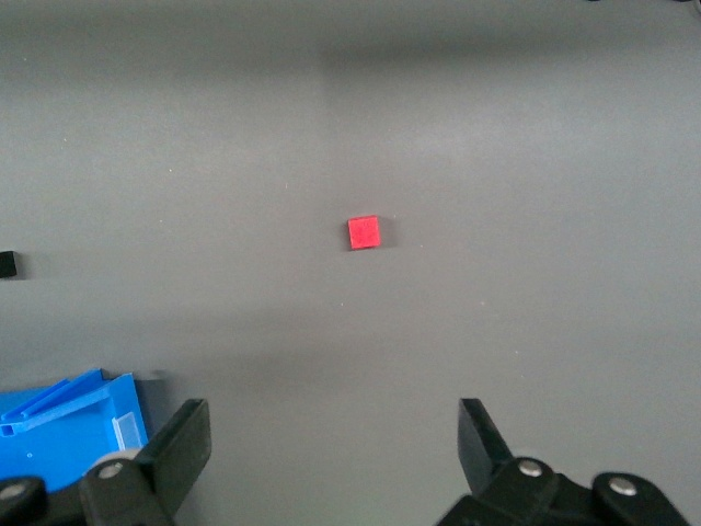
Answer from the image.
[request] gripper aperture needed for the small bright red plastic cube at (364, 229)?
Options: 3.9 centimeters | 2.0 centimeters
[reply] 3.9 centimeters
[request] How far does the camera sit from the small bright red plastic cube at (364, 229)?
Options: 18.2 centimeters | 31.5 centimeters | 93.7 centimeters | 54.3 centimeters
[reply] 54.3 centimeters
